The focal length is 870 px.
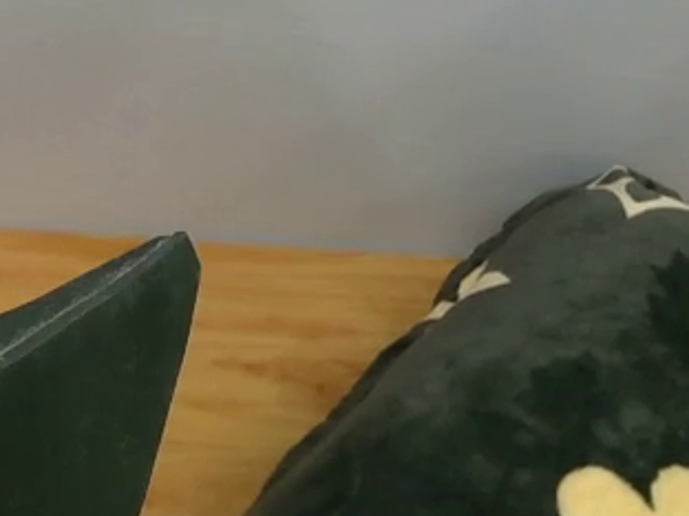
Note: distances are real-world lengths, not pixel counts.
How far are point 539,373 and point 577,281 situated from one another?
8.7 centimetres

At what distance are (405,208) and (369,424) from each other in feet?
1.140

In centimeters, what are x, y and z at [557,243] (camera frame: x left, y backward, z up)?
(-14.8, -59.2, 1.0)

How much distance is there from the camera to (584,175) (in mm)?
795

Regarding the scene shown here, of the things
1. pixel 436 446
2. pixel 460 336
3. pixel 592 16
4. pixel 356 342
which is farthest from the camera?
pixel 356 342

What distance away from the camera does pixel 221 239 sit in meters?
0.814

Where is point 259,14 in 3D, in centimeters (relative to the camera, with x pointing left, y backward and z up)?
(6.3, -63.8, 18.1)

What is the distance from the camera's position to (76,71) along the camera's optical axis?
66.3cm

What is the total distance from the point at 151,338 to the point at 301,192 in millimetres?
648

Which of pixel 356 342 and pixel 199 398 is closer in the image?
pixel 199 398

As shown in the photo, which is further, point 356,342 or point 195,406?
point 356,342

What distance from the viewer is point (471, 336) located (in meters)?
0.523

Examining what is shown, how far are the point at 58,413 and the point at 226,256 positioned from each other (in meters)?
0.706

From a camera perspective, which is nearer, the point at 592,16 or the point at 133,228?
the point at 592,16

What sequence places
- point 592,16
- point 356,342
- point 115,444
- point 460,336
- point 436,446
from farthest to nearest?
1. point 356,342
2. point 592,16
3. point 460,336
4. point 436,446
5. point 115,444

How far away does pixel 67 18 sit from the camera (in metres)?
0.629

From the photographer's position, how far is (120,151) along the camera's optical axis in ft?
2.379

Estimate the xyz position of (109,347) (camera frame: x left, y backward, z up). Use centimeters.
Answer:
(3.0, -11.9, -1.1)

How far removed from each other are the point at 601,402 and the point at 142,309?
14.82 inches

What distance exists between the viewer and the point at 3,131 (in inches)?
27.53

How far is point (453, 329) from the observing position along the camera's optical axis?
0.542 metres

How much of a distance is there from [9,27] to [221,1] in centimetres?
15.1

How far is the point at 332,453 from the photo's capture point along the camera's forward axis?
48.9cm
